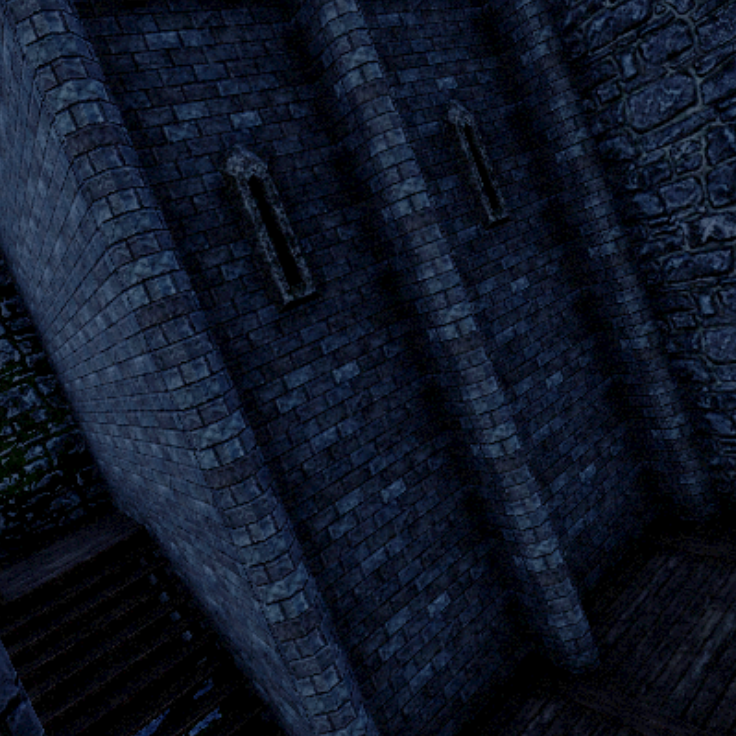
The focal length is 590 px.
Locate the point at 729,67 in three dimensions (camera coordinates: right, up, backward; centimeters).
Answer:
(430, 358, -660)

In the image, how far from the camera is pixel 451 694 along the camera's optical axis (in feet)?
23.9

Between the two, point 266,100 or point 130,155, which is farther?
point 266,100

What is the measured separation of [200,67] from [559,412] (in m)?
6.50

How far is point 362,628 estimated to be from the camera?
670 centimetres

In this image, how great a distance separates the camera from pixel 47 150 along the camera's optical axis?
5319 mm

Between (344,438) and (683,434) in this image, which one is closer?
(344,438)

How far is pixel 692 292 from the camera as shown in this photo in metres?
8.11

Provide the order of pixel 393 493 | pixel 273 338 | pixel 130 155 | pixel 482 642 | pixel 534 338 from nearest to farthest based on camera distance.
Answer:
pixel 130 155, pixel 273 338, pixel 393 493, pixel 482 642, pixel 534 338

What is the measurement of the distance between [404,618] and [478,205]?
5314mm

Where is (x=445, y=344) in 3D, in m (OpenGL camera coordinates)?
(0.92, 0.30, -6.84)

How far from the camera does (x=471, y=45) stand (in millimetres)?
8191

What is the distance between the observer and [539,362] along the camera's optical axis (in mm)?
8478

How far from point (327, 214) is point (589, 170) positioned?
162 inches

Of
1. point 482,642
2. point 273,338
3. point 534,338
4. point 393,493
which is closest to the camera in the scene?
point 273,338

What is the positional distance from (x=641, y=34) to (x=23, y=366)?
11.7 meters

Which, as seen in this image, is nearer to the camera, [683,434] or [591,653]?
[591,653]

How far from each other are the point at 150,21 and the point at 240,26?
3.24 feet

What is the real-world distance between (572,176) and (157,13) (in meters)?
5.85

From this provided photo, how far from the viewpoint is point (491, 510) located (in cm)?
743

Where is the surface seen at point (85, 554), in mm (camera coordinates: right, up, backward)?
(-4315, -2812, -9484)

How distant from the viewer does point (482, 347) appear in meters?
6.79

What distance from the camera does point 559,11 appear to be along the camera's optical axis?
7.85 metres
